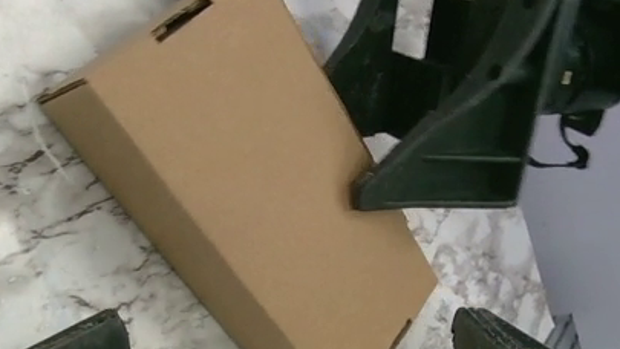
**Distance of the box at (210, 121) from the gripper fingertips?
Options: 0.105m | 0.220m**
0.105m

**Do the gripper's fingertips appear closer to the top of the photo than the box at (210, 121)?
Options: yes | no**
no

